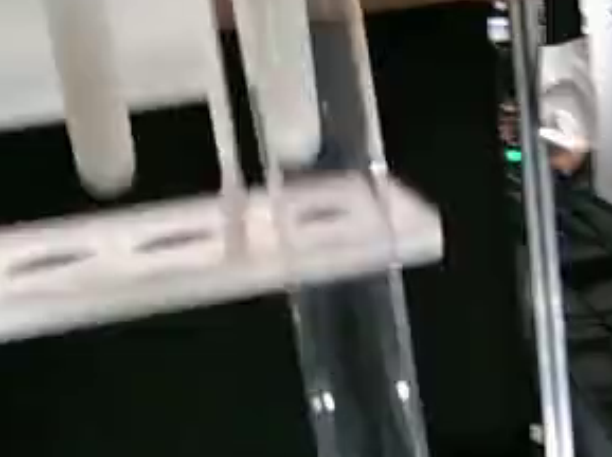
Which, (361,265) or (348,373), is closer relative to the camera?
(361,265)

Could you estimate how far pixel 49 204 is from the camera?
1.335 metres

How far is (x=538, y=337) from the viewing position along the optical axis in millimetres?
1322

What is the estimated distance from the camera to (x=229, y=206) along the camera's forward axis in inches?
6.42

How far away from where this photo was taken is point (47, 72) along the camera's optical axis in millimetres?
159

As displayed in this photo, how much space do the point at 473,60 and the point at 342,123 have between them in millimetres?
1083

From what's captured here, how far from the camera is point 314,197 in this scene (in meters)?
0.183

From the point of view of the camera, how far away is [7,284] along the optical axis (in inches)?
6.65

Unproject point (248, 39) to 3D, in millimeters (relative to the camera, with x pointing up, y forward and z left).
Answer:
(29, 128, 9)

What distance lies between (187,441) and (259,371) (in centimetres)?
17.8

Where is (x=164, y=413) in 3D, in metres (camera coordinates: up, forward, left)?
(-0.316, 1.413, 0.239)

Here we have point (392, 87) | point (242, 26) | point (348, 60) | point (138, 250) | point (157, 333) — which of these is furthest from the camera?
point (157, 333)

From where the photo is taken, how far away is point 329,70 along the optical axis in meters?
0.275

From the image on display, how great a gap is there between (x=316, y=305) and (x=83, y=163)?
0.189 meters

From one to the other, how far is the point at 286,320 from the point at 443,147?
38.5 cm

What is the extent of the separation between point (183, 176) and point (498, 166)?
503mm

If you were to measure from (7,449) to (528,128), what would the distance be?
1.019 meters

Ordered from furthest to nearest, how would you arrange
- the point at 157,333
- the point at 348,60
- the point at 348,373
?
the point at 157,333 → the point at 348,373 → the point at 348,60

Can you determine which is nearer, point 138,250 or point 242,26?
point 242,26

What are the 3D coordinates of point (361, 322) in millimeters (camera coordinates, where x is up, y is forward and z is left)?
(-36, 310, -21)

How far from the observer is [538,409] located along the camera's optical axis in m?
1.364

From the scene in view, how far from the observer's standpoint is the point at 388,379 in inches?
12.48

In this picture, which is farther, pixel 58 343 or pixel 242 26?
pixel 58 343
